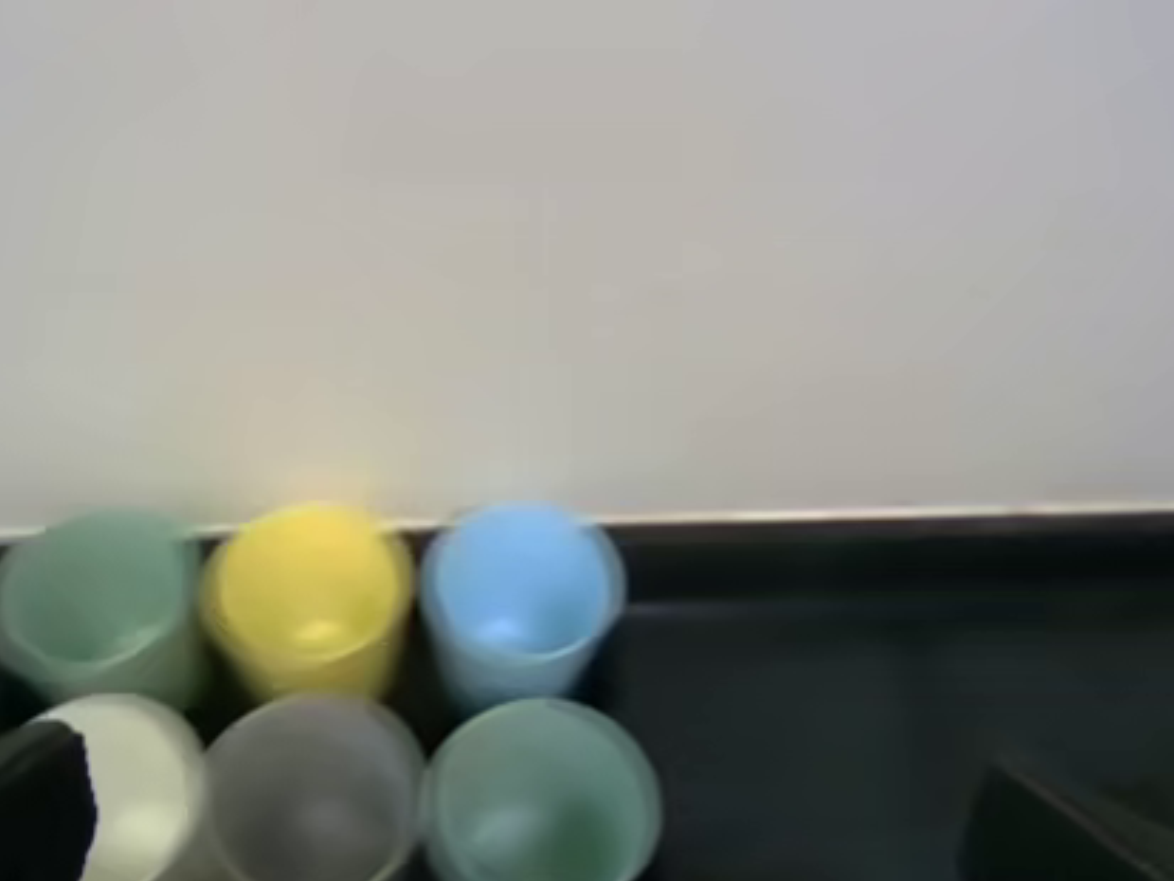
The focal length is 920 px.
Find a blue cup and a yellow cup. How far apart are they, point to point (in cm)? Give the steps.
Blue cup: at (521, 595), depth: about 38.7 cm
Yellow cup: at (308, 581), depth: about 38.6 cm
Difference across the image: about 8.9 cm
Depth difference = 38.7 - 38.6 = 0.1 cm
Straight-line distance = sqrt(difference across the image^2 + depth difference^2) = sqrt(8.9^2 + 0.1^2) = 8.9 cm
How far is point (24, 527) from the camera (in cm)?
41.7
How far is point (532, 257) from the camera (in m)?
0.330
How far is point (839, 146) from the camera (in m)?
0.306
